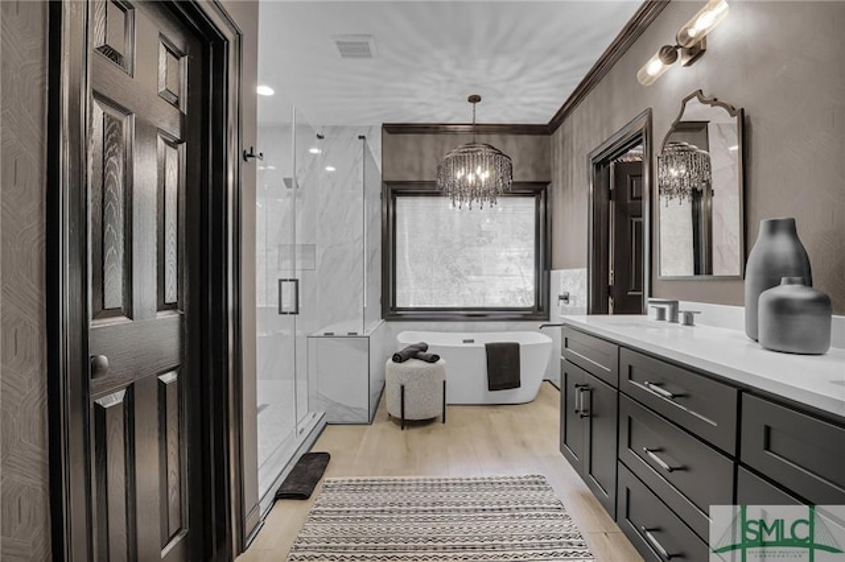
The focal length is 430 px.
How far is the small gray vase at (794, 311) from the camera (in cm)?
128.0
